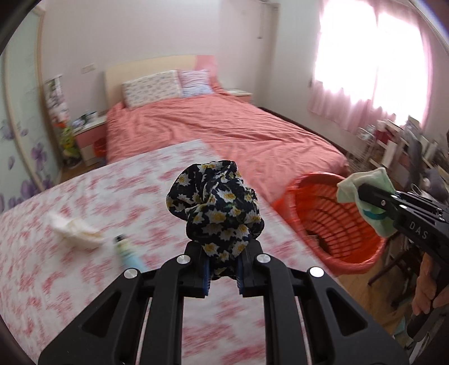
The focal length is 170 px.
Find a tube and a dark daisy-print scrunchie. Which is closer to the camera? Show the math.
Tube: pixel (128, 250), depth ≈ 20.7 cm
Dark daisy-print scrunchie: pixel (216, 209), depth ≈ 8.3 cm
Comparison: 8.3 < 20.7
Answer: dark daisy-print scrunchie
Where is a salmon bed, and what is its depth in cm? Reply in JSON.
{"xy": [219, 132], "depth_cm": 115.1}
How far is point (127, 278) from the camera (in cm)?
5.8
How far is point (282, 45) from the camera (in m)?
2.12
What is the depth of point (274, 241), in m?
0.25
